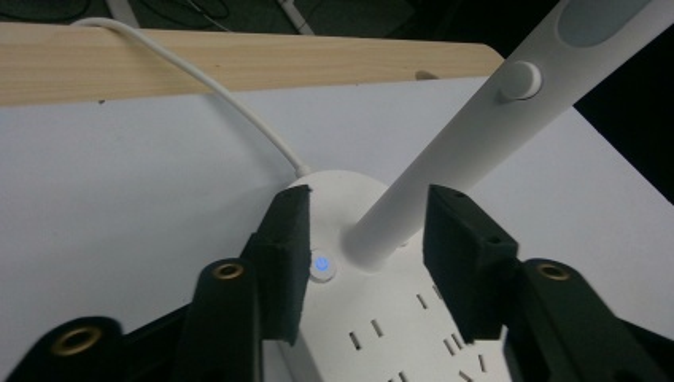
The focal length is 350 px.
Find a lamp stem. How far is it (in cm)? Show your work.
Pixel: (444, 159)
Endpoints: (478, 90), (523, 144)
Apparent size = √((523 − 478)² + (144 − 90)²) = 70 px
Actual size ≈ 2.1 cm
Distance = focal length × actual size / apparent size = 350 × 2.1 / 70 = 10.5 cm
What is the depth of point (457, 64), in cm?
48.1
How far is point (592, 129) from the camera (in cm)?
48.8
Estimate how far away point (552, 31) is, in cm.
8.4
